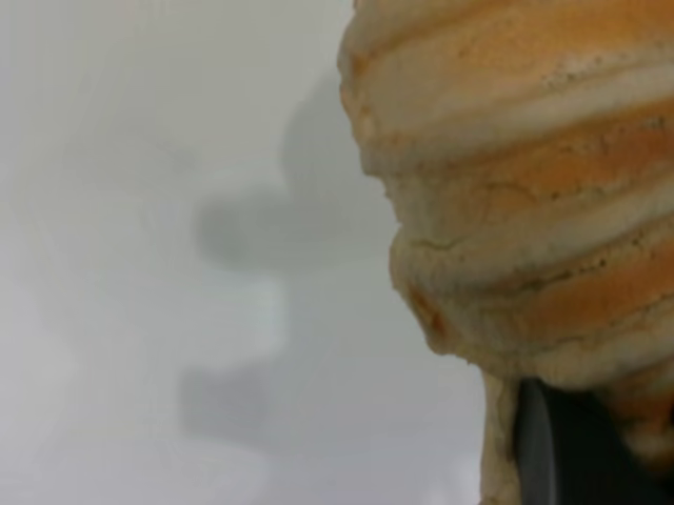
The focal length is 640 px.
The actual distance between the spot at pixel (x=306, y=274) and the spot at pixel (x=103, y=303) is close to 8.2 cm.
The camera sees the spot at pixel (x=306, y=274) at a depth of 26.4 cm.
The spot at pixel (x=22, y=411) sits 25.7 cm from the camera.
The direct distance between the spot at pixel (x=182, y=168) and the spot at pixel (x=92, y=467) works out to 12.5 cm.
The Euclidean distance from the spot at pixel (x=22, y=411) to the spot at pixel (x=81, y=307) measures 4.7 cm.
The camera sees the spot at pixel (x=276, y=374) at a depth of 26.4 cm.
